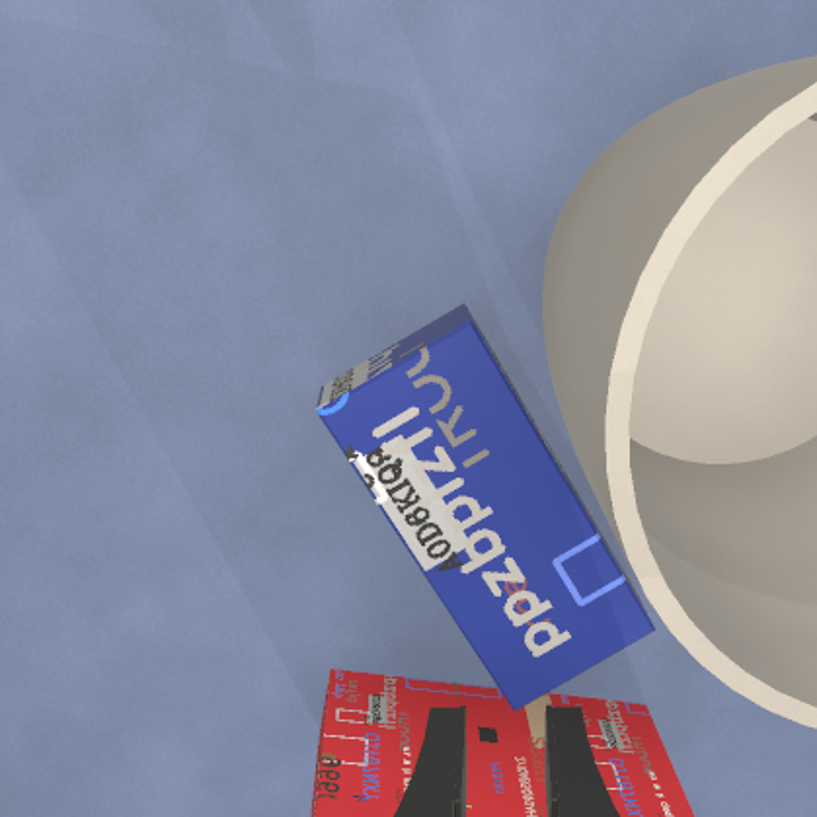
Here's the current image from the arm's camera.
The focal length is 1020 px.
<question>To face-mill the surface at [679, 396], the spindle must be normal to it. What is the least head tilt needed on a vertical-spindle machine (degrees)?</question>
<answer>0</answer>
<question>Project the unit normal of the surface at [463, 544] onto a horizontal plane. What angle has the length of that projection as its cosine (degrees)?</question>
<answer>90</answer>
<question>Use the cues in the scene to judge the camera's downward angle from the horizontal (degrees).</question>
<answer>73</answer>
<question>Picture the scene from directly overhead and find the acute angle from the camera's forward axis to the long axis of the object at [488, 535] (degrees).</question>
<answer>27</answer>
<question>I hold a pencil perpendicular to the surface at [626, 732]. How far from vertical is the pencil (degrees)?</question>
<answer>90</answer>
